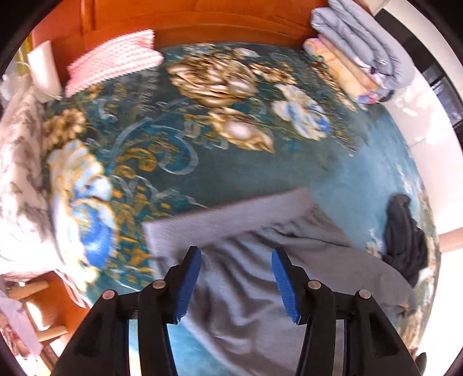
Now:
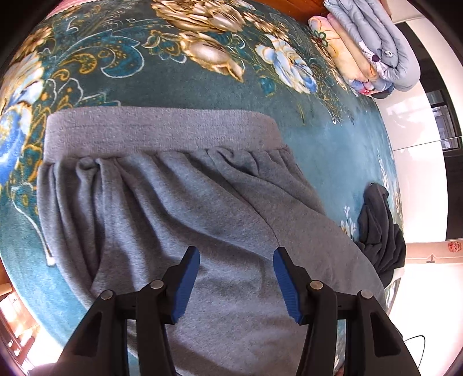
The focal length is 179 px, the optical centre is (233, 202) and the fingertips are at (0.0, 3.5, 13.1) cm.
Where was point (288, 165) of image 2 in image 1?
[319, 220]
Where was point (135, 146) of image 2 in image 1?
[221, 237]
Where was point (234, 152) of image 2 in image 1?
[283, 225]
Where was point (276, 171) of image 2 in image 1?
[311, 229]
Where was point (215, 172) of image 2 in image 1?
[273, 241]
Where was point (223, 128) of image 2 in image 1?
[273, 209]
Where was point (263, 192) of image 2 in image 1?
[305, 246]
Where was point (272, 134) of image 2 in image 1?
[305, 200]
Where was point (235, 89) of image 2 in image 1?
[270, 162]
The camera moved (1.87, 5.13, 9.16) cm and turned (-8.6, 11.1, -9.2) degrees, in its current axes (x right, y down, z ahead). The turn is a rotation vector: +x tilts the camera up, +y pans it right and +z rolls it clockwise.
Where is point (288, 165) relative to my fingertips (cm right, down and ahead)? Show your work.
Match in image 1: (319, 220)
Lens distortion: too large to triangulate
Estimated depth ≈ 21.0 cm
Right of the camera ≈ 6.7 cm
Down from the camera ≈ -4.5 cm
From the fingertips = (right, down, depth) - fingertips = (6.7, -4.5, 21.0) - (0.0, 3.5, 13.1) = (6.7, -8.0, 7.9) cm
Between the fingers? no
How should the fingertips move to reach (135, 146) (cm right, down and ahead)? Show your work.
Match in image 1: (221, 237)
Lens distortion: too large to triangulate
Estimated depth ≈ 13.7 cm
Right of the camera ≈ -8.8 cm
Down from the camera ≈ -5.0 cm
From the fingertips = (right, down, depth) - fingertips = (-8.8, -5.0, 13.7) - (0.0, 3.5, 13.1) = (-8.8, -8.5, 0.6) cm
Between the fingers? no
